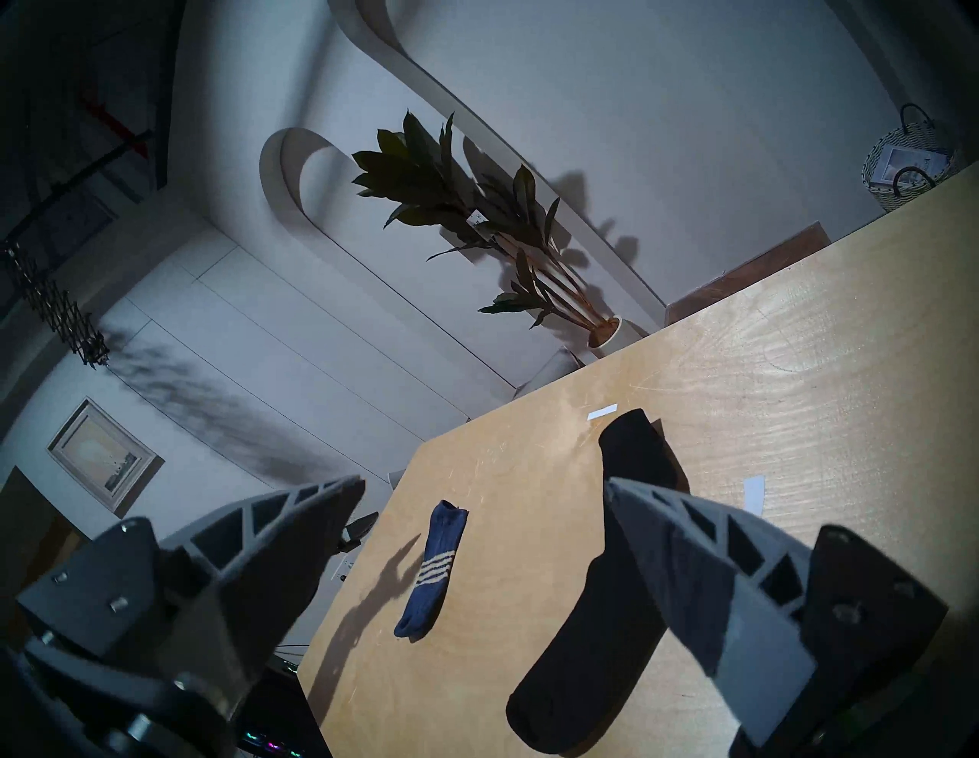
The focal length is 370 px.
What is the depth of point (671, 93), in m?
1.203
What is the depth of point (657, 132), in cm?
132.9
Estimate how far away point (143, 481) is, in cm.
172.2
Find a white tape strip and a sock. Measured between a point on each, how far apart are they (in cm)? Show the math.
White tape strip: pixel (756, 483), depth: about 23.4 cm
Sock: pixel (446, 522), depth: about 55.1 cm
Offset across the image: about 28.3 cm
Depth offset = 55.1 - 23.4 = 31.7 cm
Total distance = sqrt(offset across the image^2 + depth offset^2) = sqrt(28.3^2 + 31.7^2) = 42.5 cm
